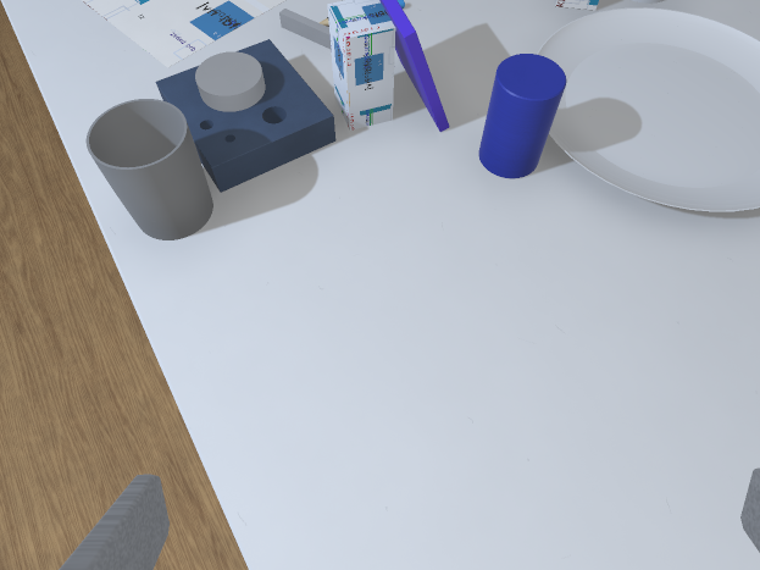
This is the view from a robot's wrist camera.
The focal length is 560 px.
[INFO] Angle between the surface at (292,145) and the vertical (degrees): 0 degrees
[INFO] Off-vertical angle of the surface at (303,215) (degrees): 90 degrees
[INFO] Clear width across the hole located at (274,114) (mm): 18 mm
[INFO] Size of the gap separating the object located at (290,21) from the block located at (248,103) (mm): 46 mm
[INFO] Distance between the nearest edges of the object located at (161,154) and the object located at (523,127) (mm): 203 mm
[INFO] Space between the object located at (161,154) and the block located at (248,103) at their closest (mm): 6 mm
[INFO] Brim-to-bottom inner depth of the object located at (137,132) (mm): 71 mm
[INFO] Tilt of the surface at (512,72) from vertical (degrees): 90 degrees
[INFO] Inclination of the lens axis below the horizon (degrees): 59 degrees
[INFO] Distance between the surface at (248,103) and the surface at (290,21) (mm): 132 mm
